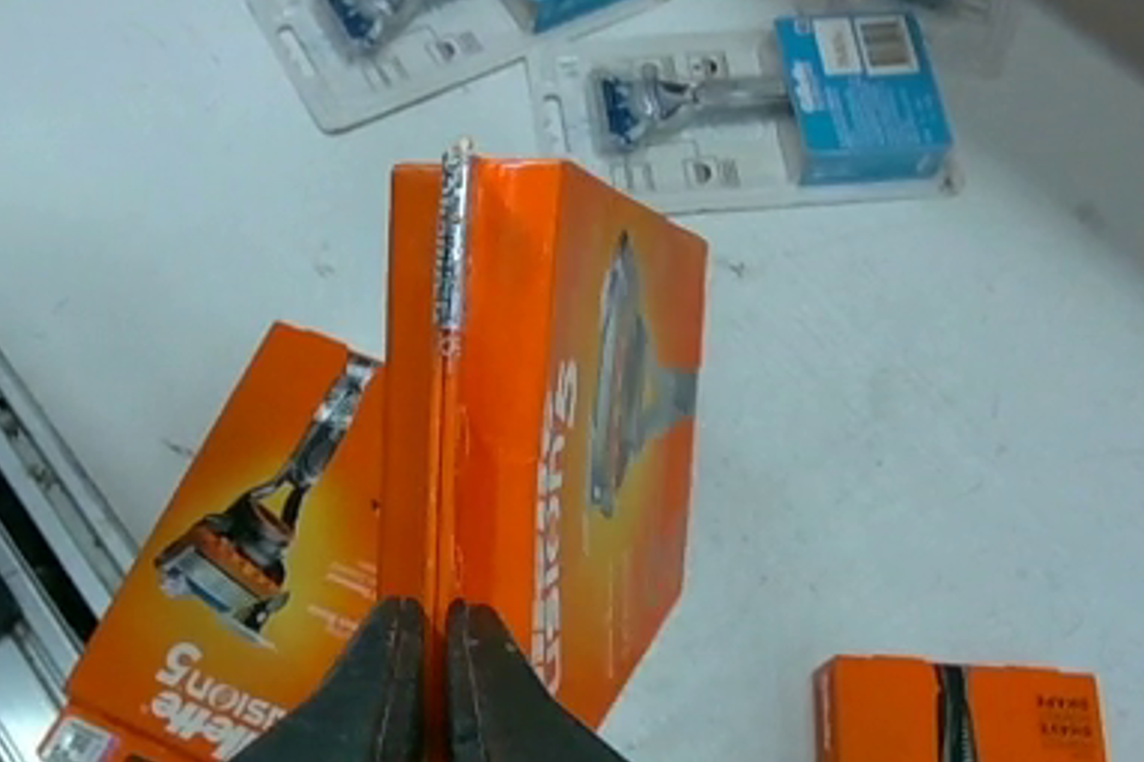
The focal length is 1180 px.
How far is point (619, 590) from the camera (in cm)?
23.9
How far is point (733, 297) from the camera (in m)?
0.530
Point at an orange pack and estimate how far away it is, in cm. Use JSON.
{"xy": [545, 297], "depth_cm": 16.5}
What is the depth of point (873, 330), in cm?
52.4
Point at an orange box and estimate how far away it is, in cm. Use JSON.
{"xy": [915, 733], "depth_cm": 42.8}
